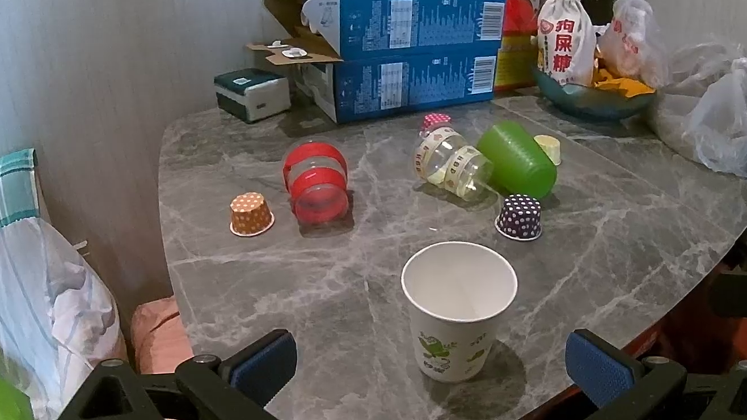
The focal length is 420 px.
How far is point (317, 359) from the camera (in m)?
0.298
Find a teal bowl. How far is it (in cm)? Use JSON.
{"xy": [592, 104], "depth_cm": 66.3}
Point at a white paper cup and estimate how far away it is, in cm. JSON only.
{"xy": [459, 288], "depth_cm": 29.1}
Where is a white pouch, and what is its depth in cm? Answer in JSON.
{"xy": [566, 40], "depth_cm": 64.0}
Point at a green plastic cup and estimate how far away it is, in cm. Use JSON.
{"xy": [522, 168], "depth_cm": 45.1}
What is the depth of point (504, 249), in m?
0.413
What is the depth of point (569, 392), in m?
0.286
